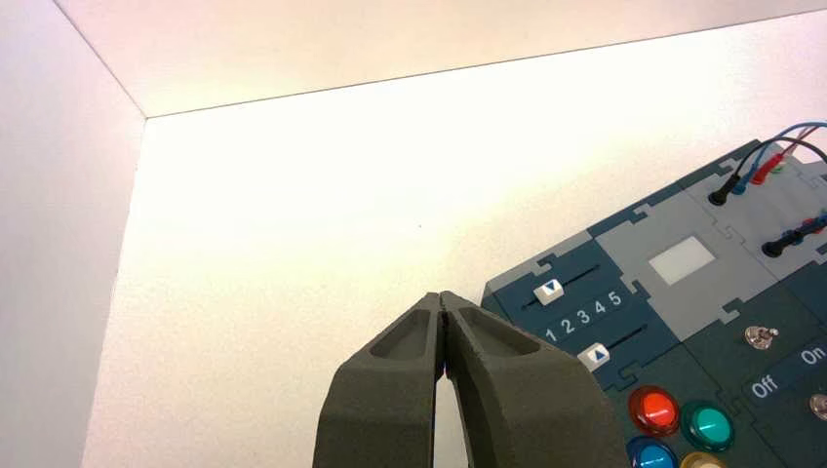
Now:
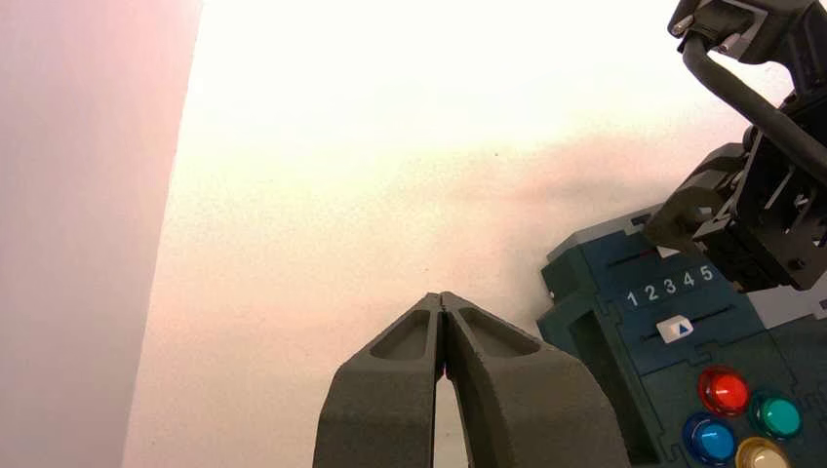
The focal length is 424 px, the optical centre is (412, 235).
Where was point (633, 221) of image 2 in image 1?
[539, 263]
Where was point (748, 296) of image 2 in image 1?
[657, 313]
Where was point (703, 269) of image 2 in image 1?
[611, 295]
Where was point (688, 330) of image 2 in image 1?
[604, 355]
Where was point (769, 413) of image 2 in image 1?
[701, 425]
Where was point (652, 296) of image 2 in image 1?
[569, 329]
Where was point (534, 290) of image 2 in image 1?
hidden
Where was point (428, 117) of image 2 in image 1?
[353, 202]
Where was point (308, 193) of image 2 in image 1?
[246, 290]
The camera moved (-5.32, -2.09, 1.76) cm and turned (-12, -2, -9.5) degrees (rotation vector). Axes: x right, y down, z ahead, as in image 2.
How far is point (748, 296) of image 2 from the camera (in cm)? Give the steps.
Same point in image 1: (657, 313)
Lens distortion: small
Without the rotation = (657, 313) rotated by (12, 2, 9.5) degrees = (661, 265)
Disparity in x = 661 − 748 = -87 px
Pixels from centre = 661 − 412 = 249 px
Depth = (focal length × move right − pixels from centre × move ahead) / disparity = (424 × (-5.32) − 249 × 1.76) / (-87) = (-2255.68 − 438.24) / (-87) = -2693.92 / (-87) = 31.0 cm
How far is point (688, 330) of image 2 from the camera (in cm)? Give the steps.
Same point in image 1: (604, 355)
Lens distortion: small
Without the rotation = (604, 355) rotated by (12, 2, 9.5) degrees = (599, 295)
Disparity in x = 599 − 688 = -89 px
Pixels from centre = 599 − 412 = 187 px
Depth = (focal length × move right − pixels from centre × move ahead) / disparity = (424 × (-5.32) − 187 × 1.76) / (-89) = (-2255.68 − 329.12) / (-89) = -2584.8 / (-89) = 29.0 cm
